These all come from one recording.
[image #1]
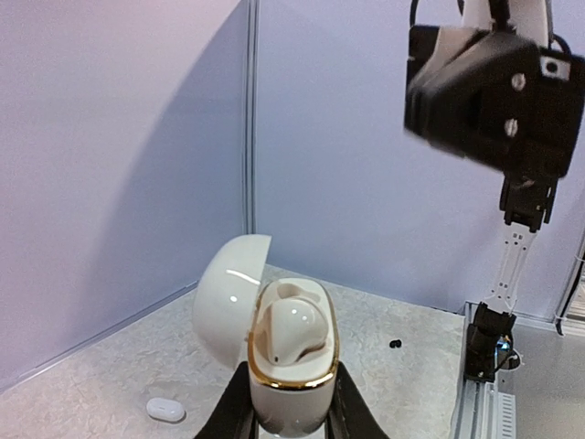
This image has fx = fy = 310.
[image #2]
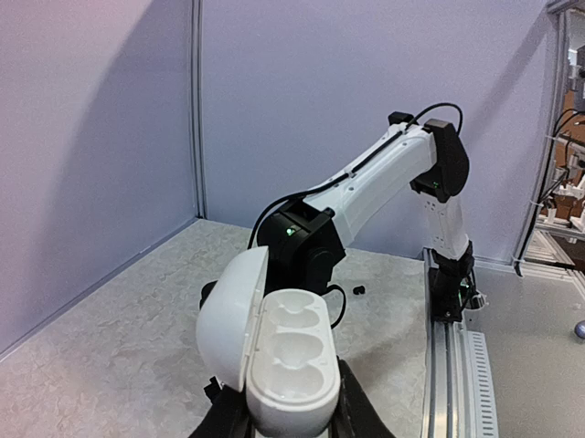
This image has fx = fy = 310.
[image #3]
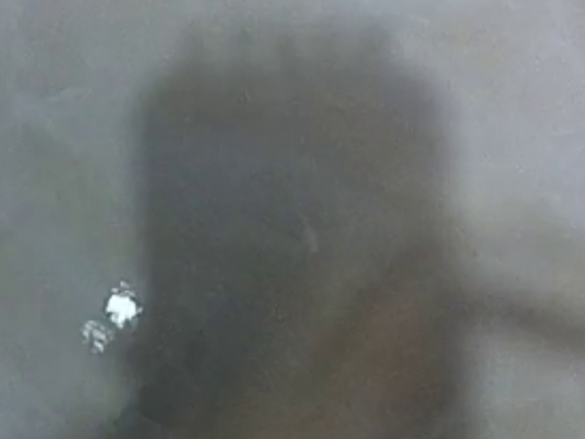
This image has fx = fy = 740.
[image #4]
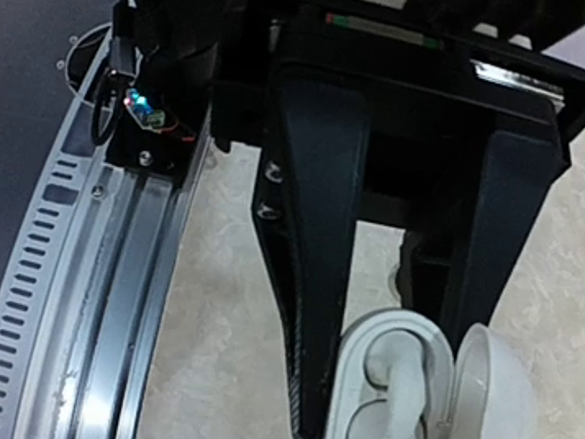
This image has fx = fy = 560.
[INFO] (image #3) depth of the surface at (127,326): 3.7 inches
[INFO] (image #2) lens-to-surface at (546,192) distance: 24.9 inches
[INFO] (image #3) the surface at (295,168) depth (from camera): 3.4 inches
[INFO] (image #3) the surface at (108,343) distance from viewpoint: 3.7 inches
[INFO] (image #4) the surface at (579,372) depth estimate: 17.8 inches
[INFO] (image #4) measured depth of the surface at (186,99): 17.3 inches
